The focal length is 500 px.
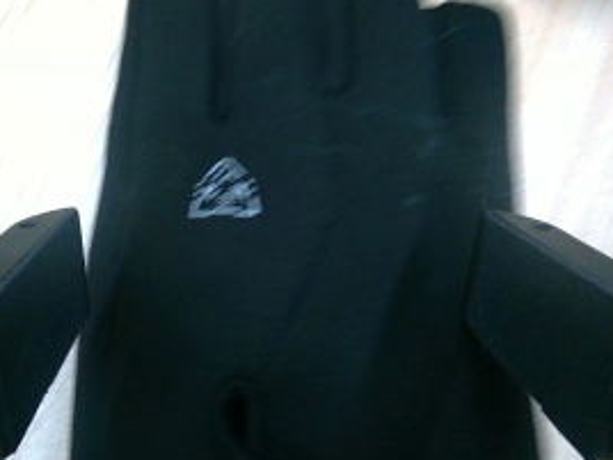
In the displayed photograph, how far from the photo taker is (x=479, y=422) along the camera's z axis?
11.6 centimetres

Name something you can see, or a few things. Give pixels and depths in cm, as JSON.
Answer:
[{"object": "small grey emblem", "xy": [223, 188], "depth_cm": 13.6}, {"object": "glove", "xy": [307, 257], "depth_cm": 13.1}]

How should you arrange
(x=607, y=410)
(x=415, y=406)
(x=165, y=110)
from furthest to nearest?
(x=165, y=110) → (x=415, y=406) → (x=607, y=410)

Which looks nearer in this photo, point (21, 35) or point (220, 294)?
point (220, 294)

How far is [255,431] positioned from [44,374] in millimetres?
50

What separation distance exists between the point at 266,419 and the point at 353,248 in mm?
49

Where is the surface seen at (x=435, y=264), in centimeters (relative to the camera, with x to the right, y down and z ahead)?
(3.3, 0.9, 13.5)

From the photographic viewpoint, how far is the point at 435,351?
122 mm

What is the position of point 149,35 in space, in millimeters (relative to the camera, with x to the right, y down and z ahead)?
(-49, -61, 153)

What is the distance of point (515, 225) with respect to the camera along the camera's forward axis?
3.84 inches

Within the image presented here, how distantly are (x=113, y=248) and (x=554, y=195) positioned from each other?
12.7cm

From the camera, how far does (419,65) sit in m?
0.16

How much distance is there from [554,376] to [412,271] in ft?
0.16

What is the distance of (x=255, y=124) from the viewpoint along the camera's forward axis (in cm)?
14.8

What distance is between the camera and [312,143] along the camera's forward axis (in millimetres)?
146

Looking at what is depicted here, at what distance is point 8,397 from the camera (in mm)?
68

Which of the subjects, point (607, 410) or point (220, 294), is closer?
point (607, 410)

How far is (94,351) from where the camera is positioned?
11.5 centimetres
